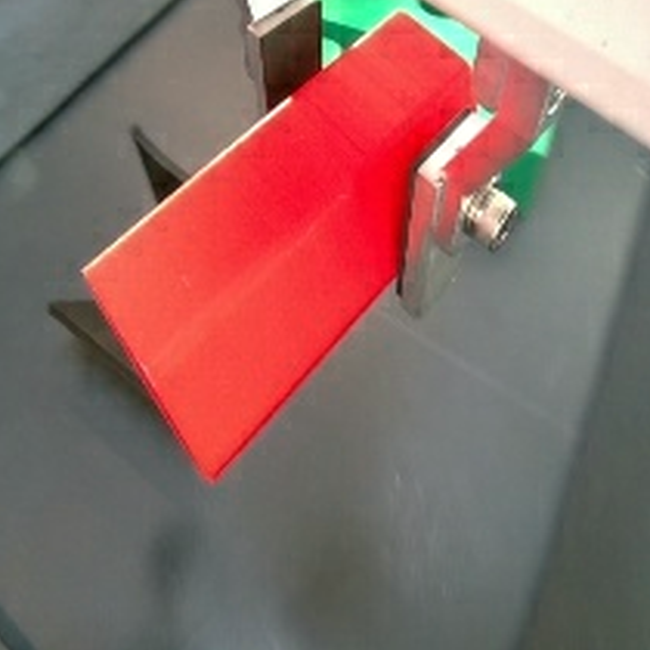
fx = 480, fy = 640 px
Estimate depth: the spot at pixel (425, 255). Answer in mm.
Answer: That's 114 mm.
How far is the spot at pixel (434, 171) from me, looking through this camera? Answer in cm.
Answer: The spot at pixel (434, 171) sits about 10.0 cm away.
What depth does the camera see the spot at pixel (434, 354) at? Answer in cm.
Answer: About 33.2 cm.
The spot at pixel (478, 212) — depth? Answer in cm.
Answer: Maybe 10.6 cm.
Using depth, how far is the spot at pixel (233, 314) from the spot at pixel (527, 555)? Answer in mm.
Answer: It's about 242 mm.
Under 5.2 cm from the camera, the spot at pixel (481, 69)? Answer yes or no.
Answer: No
